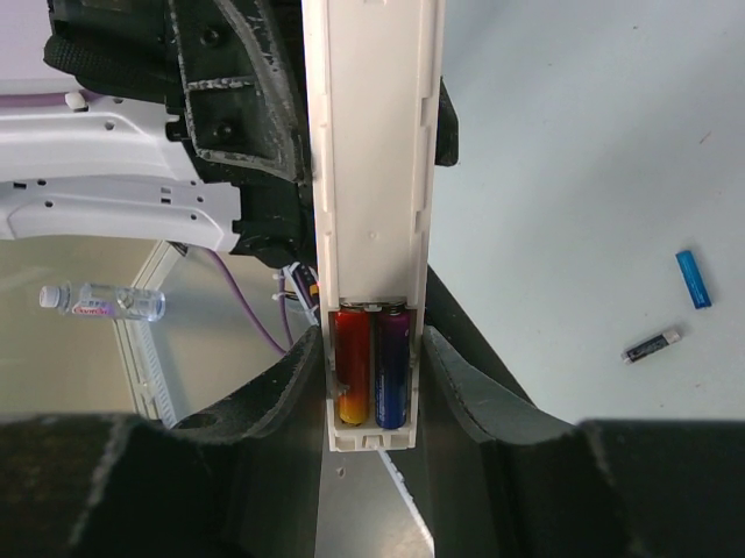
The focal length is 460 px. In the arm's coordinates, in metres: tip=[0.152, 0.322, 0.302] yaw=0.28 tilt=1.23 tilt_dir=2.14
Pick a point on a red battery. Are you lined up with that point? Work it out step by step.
Red battery: at (353, 322)
Going straight down, the gripper lands at: (373, 333)
Offset right in the picture: about 0.006 m, after correcting for the viewing angle (in raw pixels, the point is left of the landing spot)
Offset up in the picture: about 0.000 m
Picture right, in the arm's axes = (cos(yaw), sin(yaw)) = (cos(0.28), sin(0.28)) = (0.961, 0.276)
Picture up, in the arm's axes = (-sin(yaw), cos(yaw)) = (-0.276, 0.961)
Move = offset right * picture right + offset up * picture up = 0.006 * (0.961, 0.276) + 0.000 * (-0.276, 0.961) = (0.006, 0.002) m
New position = tip + move = (0.152, 0.322) + (0.006, 0.002) = (0.158, 0.324) m
Distance to move = sqrt(0.006^2 + 0.002^2) = 0.006 m
Lined up (within 0.02 m)? 0.006 < 0.02, so yes
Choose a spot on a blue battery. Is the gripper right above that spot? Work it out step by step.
Blue battery: at (689, 270)
Going straight down, the gripper lands at: (373, 333)
Offset right in the picture: about 0.072 m
Offset up in the picture: about 0.067 m
Picture right, in the arm's axes = (cos(yaw), sin(yaw)) = (cos(0.28), sin(0.28)) = (0.961, 0.276)
Picture up, in the arm's axes = (-sin(yaw), cos(yaw)) = (-0.276, 0.961)
Move = offset right * picture right + offset up * picture up = 0.072 * (0.961, 0.276) + 0.067 * (-0.276, 0.961) = (0.051, 0.084) m
New position = tip + move = (0.152, 0.322) + (0.051, 0.084) = (0.203, 0.406) m
Distance to move = sqrt(0.051^2 + 0.084^2) = 0.098 m
Lined up (within 0.02 m)? 0.098 >= 0.02, so no
